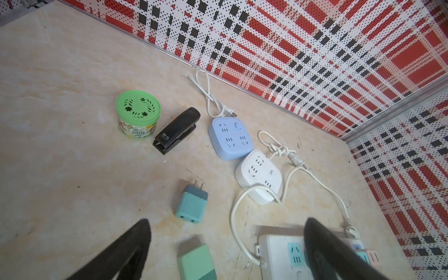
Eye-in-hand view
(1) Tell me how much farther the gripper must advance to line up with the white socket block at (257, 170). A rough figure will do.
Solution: 22 cm.
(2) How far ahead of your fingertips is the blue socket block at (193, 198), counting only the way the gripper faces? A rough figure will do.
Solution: 13 cm.
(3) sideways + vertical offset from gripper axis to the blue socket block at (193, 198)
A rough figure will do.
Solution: Left by 5 cm; down by 11 cm.
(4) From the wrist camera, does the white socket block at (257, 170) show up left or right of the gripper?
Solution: Right.
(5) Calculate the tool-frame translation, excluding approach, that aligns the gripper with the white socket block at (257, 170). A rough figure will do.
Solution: Right by 7 cm; down by 13 cm.
